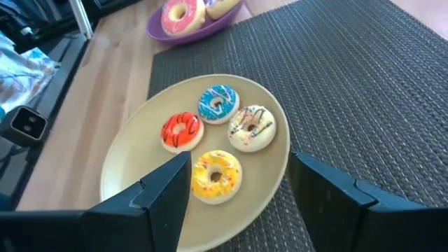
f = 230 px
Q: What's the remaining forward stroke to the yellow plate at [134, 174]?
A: 11.8cm
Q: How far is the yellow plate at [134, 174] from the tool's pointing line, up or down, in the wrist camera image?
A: down 8.1cm
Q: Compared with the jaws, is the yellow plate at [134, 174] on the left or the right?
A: left
